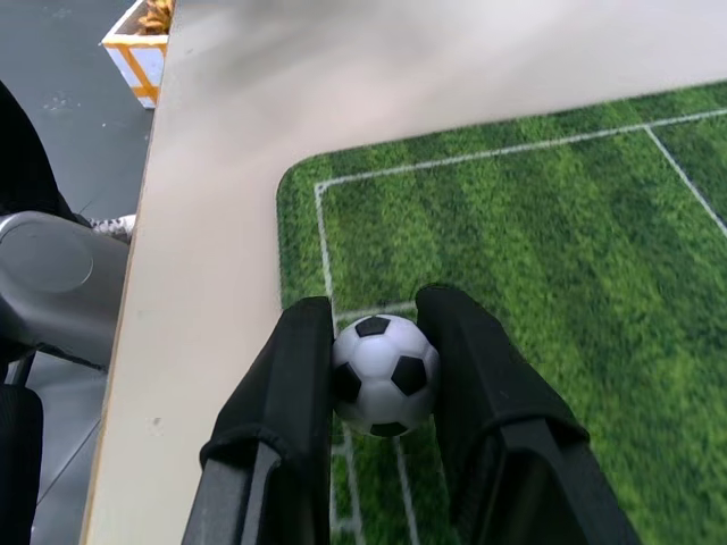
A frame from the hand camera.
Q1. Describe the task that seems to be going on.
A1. Picking up or placing a toy soccer ball

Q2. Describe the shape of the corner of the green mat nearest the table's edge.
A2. Rounded

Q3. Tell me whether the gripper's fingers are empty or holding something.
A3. The gripper's fingers have a small ball between them.

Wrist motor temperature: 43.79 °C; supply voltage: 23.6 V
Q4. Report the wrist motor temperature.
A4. 43.79 °C

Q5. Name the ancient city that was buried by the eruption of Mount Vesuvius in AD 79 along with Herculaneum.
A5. Pompeii

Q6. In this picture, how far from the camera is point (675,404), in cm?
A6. 10.1

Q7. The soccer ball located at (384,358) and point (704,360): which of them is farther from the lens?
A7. point (704,360)

